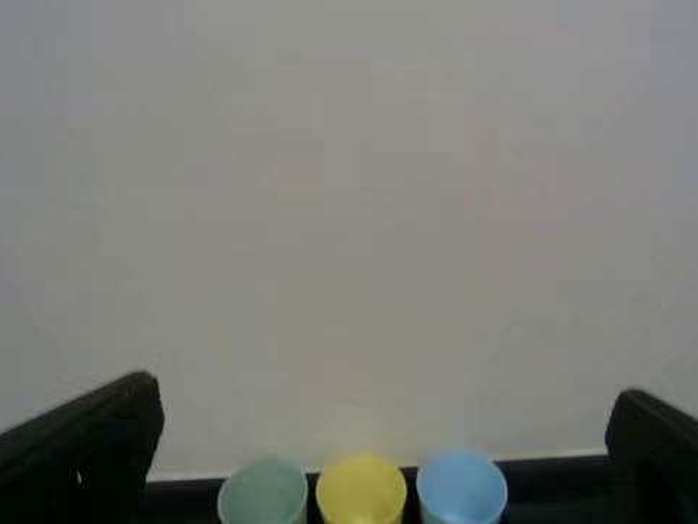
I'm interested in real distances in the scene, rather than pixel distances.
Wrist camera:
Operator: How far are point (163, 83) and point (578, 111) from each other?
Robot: 11.6 in
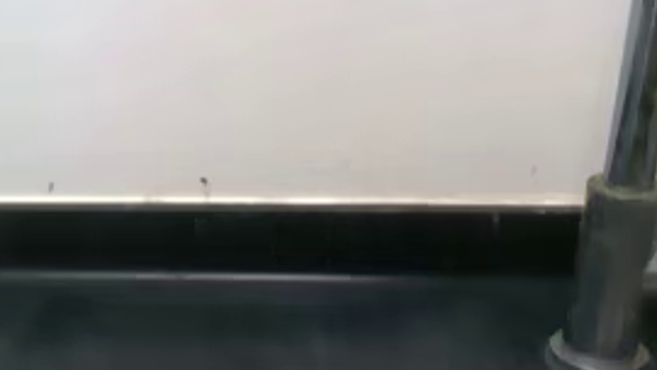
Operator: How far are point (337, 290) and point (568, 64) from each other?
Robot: 7.4 in
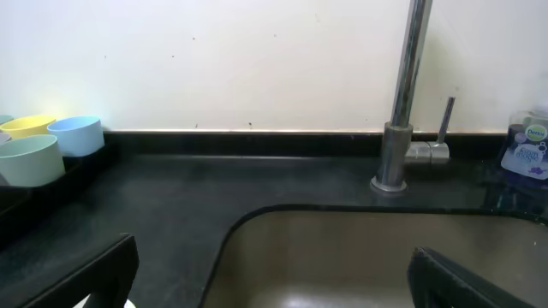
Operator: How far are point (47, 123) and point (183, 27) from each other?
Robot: 11.5 in
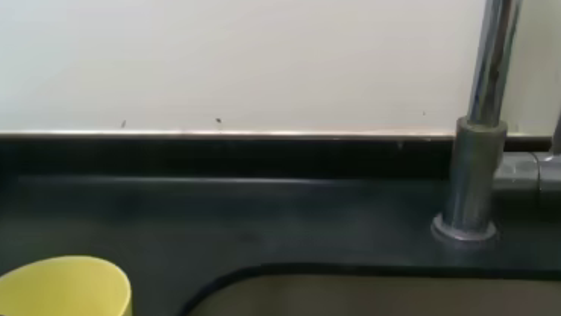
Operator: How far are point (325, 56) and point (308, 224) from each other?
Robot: 6.3 in
